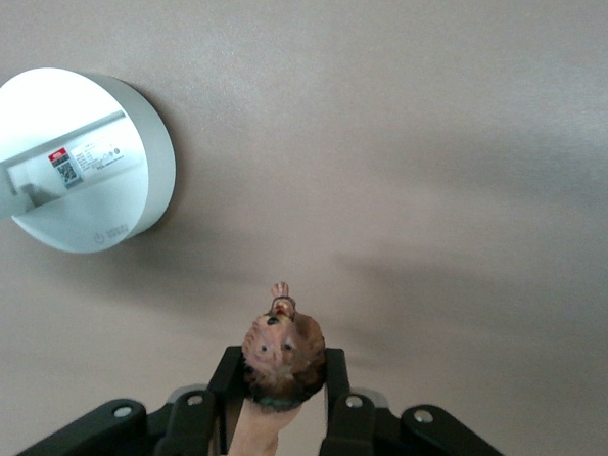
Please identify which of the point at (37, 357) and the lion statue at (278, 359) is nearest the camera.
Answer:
The lion statue at (278, 359)
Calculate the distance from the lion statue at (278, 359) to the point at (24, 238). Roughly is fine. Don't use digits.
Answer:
Twenty-nine centimetres
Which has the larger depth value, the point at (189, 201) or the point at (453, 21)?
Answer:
The point at (189, 201)
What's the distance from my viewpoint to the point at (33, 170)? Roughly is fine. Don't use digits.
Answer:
Twenty-seven centimetres
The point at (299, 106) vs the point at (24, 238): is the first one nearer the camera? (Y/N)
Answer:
Y
